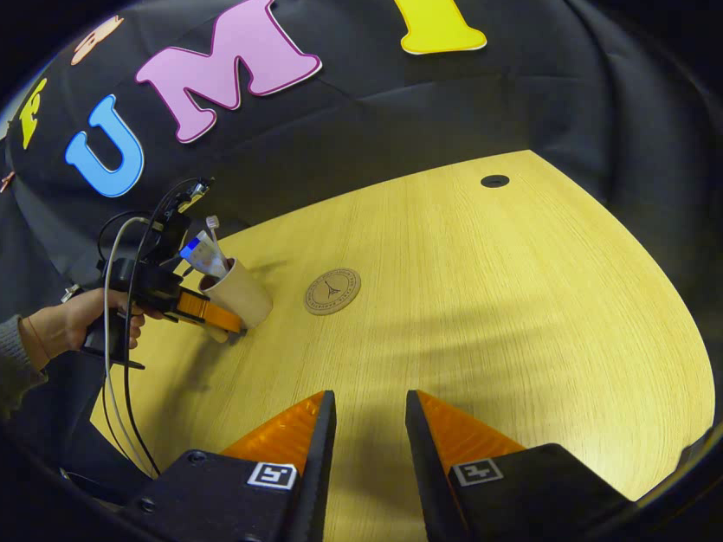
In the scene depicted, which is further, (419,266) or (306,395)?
(419,266)

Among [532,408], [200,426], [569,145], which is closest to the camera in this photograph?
[532,408]

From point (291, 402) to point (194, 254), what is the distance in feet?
0.83

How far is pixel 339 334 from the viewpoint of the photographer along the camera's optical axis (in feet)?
1.05

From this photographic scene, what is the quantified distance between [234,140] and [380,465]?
675 mm

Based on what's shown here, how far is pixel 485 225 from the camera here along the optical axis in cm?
36.4

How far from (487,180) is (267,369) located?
1.661ft

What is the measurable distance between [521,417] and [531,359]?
6.0 centimetres

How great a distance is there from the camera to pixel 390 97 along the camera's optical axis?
1.446 ft

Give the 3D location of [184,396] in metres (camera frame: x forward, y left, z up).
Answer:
(0.335, 0.284, -0.227)

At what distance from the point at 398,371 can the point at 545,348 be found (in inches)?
5.57

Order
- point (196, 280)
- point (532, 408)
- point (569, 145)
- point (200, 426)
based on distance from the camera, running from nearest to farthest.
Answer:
1. point (532, 408)
2. point (200, 426)
3. point (569, 145)
4. point (196, 280)

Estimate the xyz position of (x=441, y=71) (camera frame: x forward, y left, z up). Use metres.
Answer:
(0.380, -0.150, 0.431)

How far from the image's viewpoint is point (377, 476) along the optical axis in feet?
0.56

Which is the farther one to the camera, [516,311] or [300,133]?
[300,133]

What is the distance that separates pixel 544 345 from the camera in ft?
0.66

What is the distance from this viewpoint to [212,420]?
28.2cm

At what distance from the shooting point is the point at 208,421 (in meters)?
0.28

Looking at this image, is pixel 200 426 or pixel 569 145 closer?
pixel 200 426

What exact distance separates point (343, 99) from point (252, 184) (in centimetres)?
32.5

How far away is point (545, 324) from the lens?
0.22 m

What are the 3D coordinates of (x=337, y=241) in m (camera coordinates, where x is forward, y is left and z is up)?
(0.501, 0.044, 0.062)

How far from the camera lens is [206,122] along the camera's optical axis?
44.9 cm
